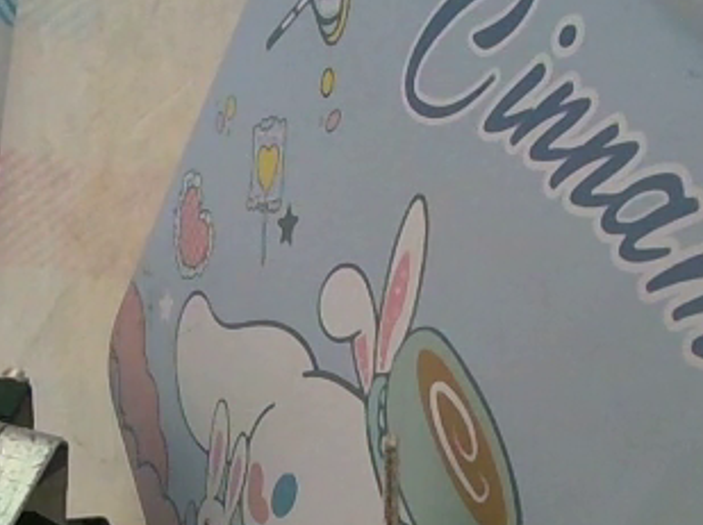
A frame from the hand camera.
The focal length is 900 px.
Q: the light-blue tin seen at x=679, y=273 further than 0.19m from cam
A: No
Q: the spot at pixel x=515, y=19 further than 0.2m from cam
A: No
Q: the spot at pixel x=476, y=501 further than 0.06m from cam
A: Yes
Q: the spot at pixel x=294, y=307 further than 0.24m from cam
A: No
